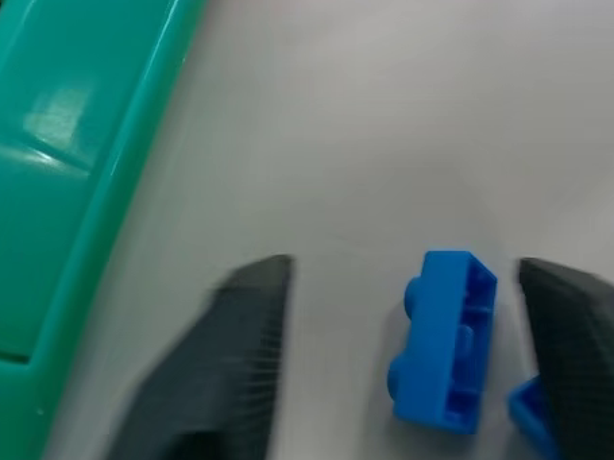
**Question:** wondering how long the blue block at pixel column 436, row 381 is
[cm]
**Answer:** 3.1

**Question:** Tell me the distance from the viewpoint to the blue block at pixel column 436, row 381. [cm]
**Answer:** 8.9

